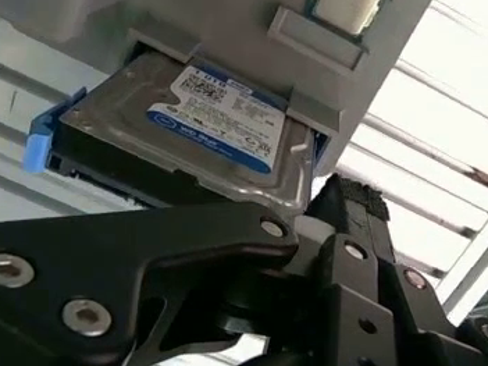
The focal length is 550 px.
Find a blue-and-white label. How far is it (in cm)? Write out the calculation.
Location: (221, 113)
Opposite edges: (172, 91), (278, 142)
Size in the image = sqrt((278 - 172)^2 + (142 - 91)^2) = 118 px
Real size ≈ 5.7 cm
Distance from the camera = focal length * real size / size in the image = 550 * 5.7 / 118 = 26.6 cm
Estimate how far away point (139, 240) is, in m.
0.091
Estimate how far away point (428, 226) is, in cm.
39.6
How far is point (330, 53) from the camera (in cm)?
32.1
